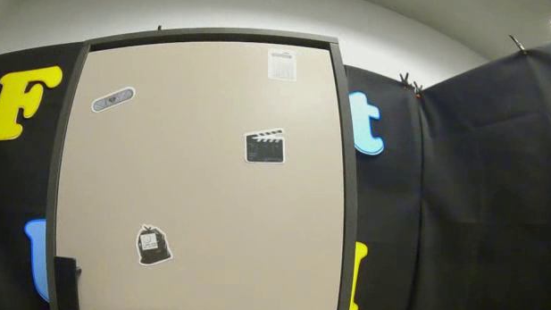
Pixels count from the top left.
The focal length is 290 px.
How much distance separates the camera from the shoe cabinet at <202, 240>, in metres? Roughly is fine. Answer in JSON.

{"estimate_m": 0.30}

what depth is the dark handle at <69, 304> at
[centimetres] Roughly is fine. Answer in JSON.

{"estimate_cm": 23}

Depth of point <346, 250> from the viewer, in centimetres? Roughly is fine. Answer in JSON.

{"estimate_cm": 32}

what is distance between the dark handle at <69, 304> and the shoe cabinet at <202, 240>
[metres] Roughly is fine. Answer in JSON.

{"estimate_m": 0.19}

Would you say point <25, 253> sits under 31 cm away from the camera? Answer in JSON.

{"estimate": false}

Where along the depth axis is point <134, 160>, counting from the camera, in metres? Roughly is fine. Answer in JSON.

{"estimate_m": 0.32}

